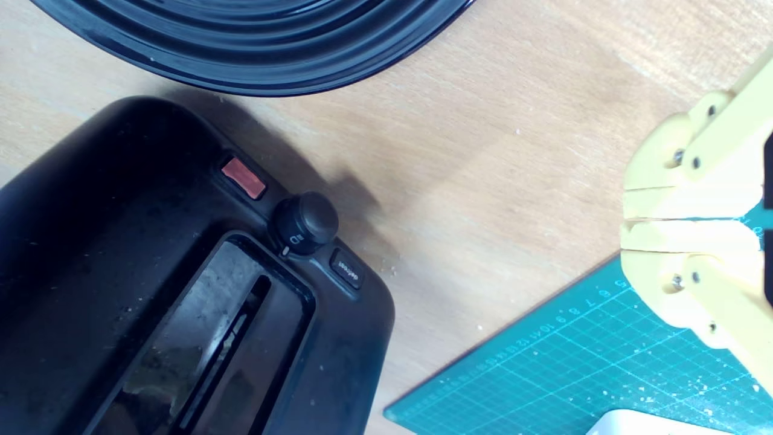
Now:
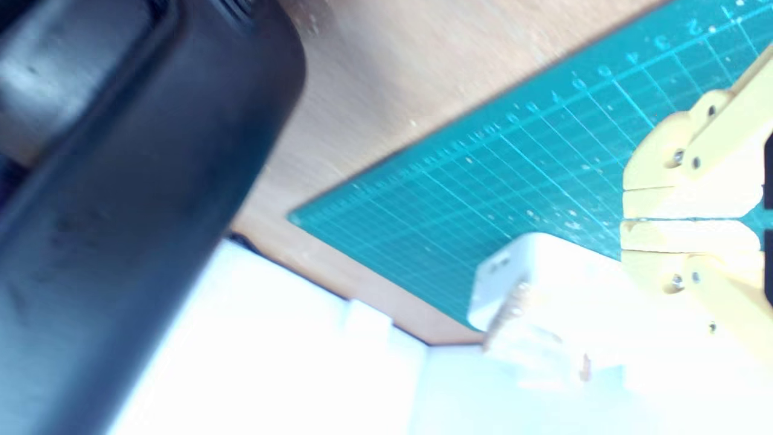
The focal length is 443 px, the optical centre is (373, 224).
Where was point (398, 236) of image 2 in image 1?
[488, 424]
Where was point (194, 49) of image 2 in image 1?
[326, 318]
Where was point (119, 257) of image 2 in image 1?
out of view
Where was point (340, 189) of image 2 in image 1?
[428, 384]
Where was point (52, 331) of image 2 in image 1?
out of view
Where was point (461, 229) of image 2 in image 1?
[546, 413]
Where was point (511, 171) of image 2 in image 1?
[575, 358]
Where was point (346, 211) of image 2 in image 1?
[436, 404]
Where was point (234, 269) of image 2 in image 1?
out of view
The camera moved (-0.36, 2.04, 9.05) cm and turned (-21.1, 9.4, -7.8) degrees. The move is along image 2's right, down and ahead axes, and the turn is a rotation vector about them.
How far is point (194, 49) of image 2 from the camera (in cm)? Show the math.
In image 1: (326, 318)
Lens distortion: small
With the camera's turn undone = (326, 318) rotated by (21.1, -9.4, 7.8) degrees = (249, 141)
Parallax in y = 141 - 49 = 92 px
Pixels from centre = 141 - 224 = -83 px
Depth = (focal length * move down - pixels from centre * move ahead) / parallax = (443 * 2.04 - (-83) * 9.05) / 92 = (903.72 - (-751.15)) / 92 = 1654.87 / 92 = 18.0 cm
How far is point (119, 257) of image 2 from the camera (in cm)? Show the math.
In image 1: out of view, so can't triangulate
Estimated depth ~ 16.1 cm
